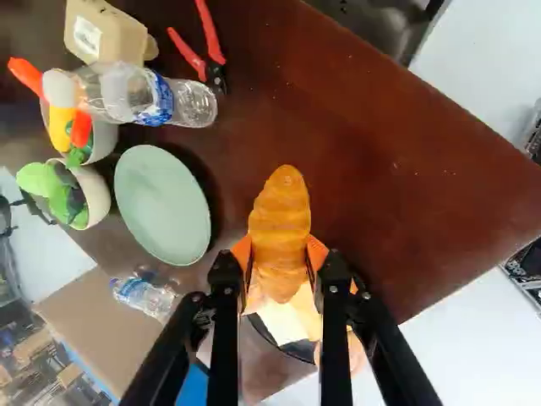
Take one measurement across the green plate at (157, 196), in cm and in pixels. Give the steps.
True size ≈ 25.3 cm
Opposite edges: (130, 149), (195, 261)
Size in pixels = √((195 − 130)² + (261 − 149)²) = 129 px
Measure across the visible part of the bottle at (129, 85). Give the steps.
True size ≈ 5.5 cm
Opposite edges: (127, 122), (131, 64)
Size in pixels = √((131 − 127)² + (122 − 64)²) = 58 px
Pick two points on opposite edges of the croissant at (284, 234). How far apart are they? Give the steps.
True size ≈ 5.0 cm
Opposite edges: (249, 234), (308, 234)
Size in pixels = 308 − 249 = 59 px
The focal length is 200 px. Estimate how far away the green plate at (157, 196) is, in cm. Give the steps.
Depth = focal length × true size ÷ size in pixels = 200 × 25.3 ÷ 129 = 39.2 cm
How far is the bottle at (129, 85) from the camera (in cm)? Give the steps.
Depth = focal length × true size ÷ size in pixels = 200 × 5.5 ÷ 58 = 19.0 cm
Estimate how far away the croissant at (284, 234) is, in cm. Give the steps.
Depth = focal length × true size ÷ size in pixels = 200 × 5.0 ÷ 59 = 16.9 cm
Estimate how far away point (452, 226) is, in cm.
24.8
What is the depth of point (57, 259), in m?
2.638
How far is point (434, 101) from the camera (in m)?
0.215
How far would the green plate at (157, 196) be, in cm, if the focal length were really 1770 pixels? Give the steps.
Depth = focal length × true size ÷ size in pixels = 1770 × 25.3 ÷ 129 = 347.1 cm
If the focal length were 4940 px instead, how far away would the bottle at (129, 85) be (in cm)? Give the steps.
Depth = focal length × true size ÷ size in pixels = 4940 × 5.5 ÷ 58 = 468.4 cm
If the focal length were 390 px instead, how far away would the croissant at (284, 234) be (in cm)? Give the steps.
Depth = focal length × true size ÷ size in pixels = 390 × 5.0 ÷ 59 = 33.1 cm
